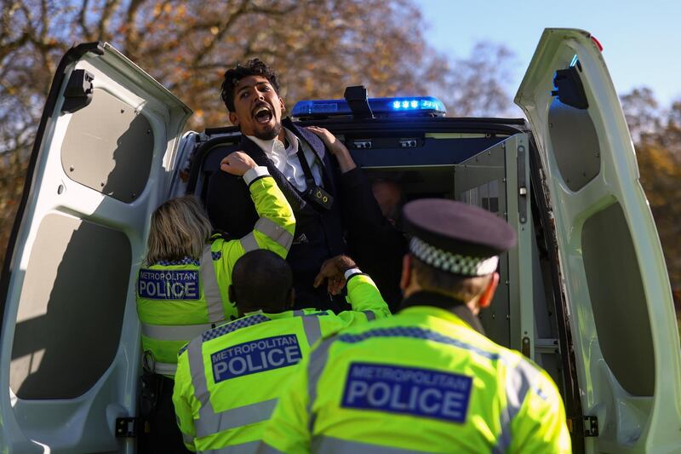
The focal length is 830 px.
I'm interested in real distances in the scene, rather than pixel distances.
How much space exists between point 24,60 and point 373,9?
26.4ft

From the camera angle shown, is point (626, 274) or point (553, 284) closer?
point (626, 274)

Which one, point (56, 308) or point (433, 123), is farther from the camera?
point (433, 123)

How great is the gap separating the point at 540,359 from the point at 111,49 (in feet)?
7.07

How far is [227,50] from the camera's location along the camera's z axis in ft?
56.7

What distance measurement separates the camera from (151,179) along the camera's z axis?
13.0 ft

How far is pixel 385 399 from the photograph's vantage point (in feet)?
5.97

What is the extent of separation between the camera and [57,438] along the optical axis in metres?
3.17

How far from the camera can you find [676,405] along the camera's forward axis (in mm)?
2691

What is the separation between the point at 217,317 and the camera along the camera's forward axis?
3.58m

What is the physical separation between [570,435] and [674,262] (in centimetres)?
1435

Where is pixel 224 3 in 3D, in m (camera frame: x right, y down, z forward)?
(-2.34, -4.48, 16.78)

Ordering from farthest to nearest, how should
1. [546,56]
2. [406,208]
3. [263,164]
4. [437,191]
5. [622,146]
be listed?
1. [437,191]
2. [263,164]
3. [546,56]
4. [622,146]
5. [406,208]

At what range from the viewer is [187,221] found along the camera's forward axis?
3.67 metres

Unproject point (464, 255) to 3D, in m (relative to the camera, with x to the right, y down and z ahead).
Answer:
(0.28, 0.06, 1.91)

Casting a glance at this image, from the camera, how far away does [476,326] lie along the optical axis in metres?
1.96

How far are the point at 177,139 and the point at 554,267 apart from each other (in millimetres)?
1936

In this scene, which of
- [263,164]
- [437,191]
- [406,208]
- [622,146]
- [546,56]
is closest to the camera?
[406,208]

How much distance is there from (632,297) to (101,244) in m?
2.14

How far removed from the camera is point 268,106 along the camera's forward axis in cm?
417

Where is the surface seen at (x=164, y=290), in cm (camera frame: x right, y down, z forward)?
(-75, 27, 357)

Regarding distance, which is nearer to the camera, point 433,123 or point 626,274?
point 626,274

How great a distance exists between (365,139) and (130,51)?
11901 millimetres
